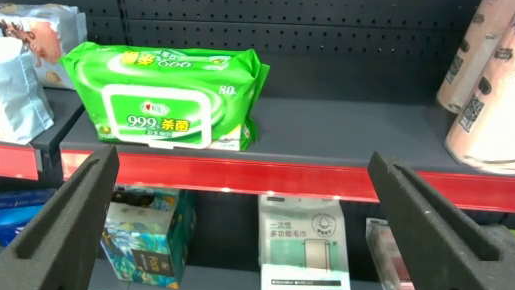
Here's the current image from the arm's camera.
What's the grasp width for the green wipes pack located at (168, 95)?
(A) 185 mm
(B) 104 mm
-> B
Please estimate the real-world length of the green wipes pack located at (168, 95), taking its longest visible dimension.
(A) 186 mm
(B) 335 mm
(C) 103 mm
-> A
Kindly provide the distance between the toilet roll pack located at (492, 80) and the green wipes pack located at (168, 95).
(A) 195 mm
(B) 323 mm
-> B
